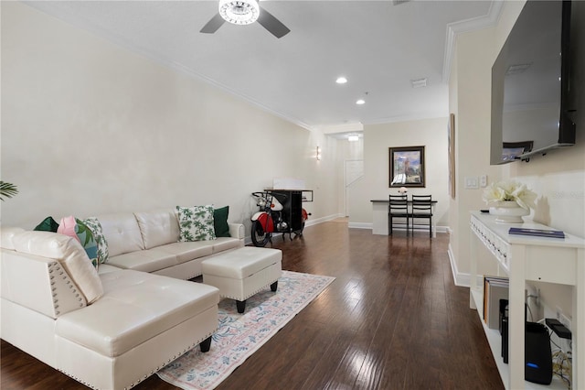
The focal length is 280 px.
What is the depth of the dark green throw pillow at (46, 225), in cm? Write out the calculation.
Edge pixels: (34, 227), (57, 229)
Real size ≈ 19.3 cm
Size in the image = √((57 - 34)² + (229 - 227)²) = 23 px
Depth = focal length × real size / size in the image = 280 × 19.3 / 23 = 235.0 cm
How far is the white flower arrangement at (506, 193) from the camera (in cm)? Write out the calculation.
Edge pixels: (484, 190), (536, 197)
Real size ≈ 36.0 cm
Size in the image = √((536 - 484)² + (197 - 190)²) = 52 px
Depth = focal length × real size / size in the image = 280 × 36.0 / 52 = 193.8 cm
